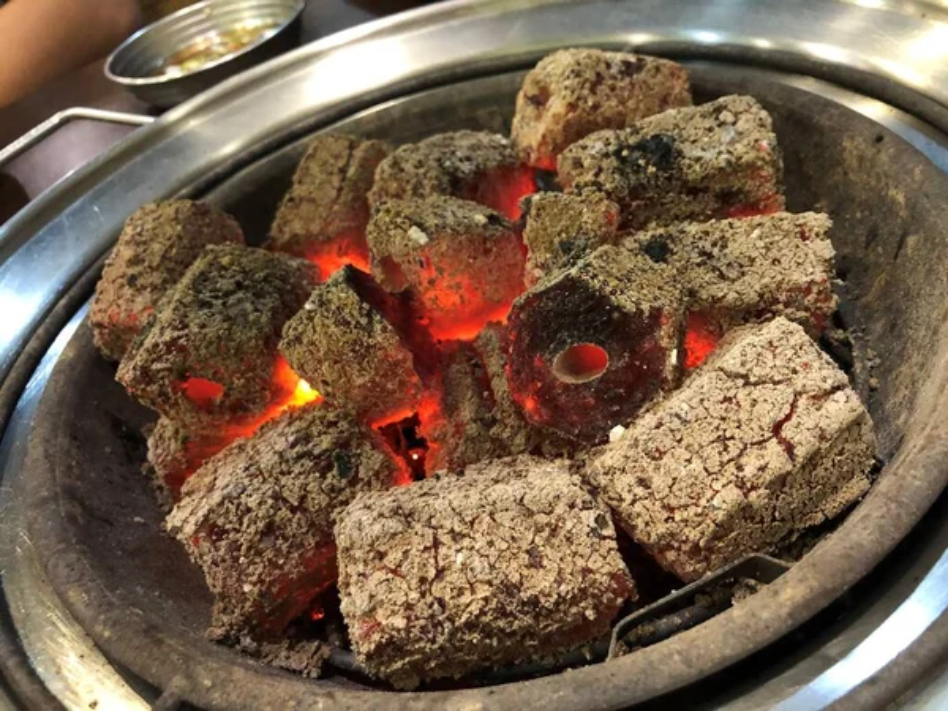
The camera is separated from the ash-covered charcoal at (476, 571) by 35.3 cm.
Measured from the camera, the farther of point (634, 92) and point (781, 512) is point (634, 92).
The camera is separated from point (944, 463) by 33.1 cm.
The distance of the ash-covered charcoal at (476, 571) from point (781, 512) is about 8.4 cm.
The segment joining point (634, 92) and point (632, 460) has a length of 15.6 cm.
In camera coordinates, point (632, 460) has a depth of 36.9 cm.
